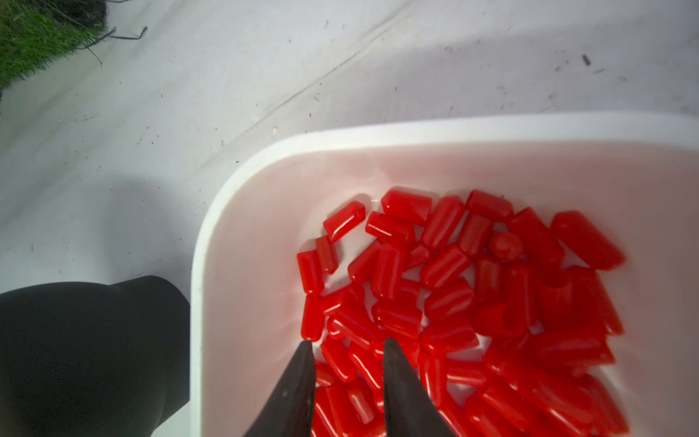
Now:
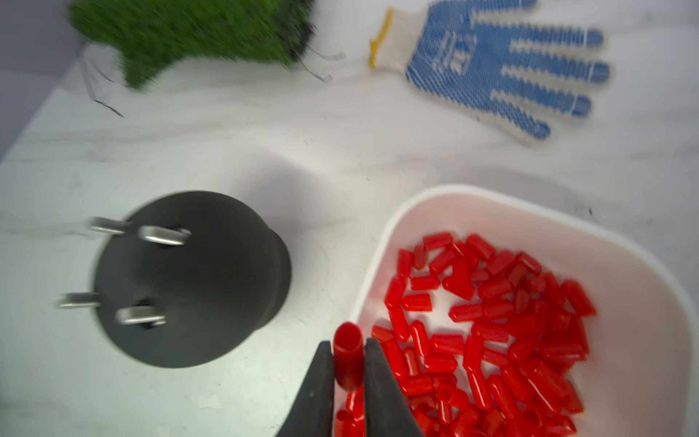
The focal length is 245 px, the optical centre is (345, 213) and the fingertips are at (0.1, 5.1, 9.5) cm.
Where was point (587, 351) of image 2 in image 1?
[618, 328]
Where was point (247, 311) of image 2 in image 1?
out of view
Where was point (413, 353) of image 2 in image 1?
[361, 390]
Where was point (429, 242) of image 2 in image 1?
[331, 227]
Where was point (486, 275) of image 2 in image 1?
[425, 250]
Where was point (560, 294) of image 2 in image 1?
[553, 242]
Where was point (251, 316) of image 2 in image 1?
out of view
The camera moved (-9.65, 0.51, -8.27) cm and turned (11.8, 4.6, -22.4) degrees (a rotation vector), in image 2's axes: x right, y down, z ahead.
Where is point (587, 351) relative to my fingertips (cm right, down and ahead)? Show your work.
Match in image 1: (618, 328)
Lens distortion: small
Without the rotation = (618, 328) rotated by (-11.8, -4.6, 22.4) degrees = (542, 490)
Disparity in y = 490 − 351 = 139 px
Pixels from centre = 490 − 213 = 277 px
Depth = (focal length × move down − pixels from centre × move ahead) / disparity = (245 × 0.51 − 277 × (-8.27)) / 139 = (124.95 − (-2290.79)) / 139 = 2415.74 / 139 = 17.4 cm
Right of the camera ≈ 17.3 cm
Down from the camera ≈ 9.2 cm
From the fingertips = (right, down, depth) − fingertips = (17.3, 9.2, 17.4) − (0.1, 5.1, 9.5) = (17.2, 4.1, 7.9) cm
If I closed now, would that point be between the fingertips? no
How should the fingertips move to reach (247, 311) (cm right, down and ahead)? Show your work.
Match in image 1: out of view, so can't triangulate
Estimated depth ≈ 16.3 cm
Right of the camera ≈ -6.5 cm
Down from the camera ≈ 6.1 cm
From the fingertips = (right, down, depth) − fingertips = (-6.5, 6.1, 16.3) − (0.1, 5.1, 9.5) = (-6.6, 1.0, 6.8) cm
If I closed now, would that point be between the fingertips? no
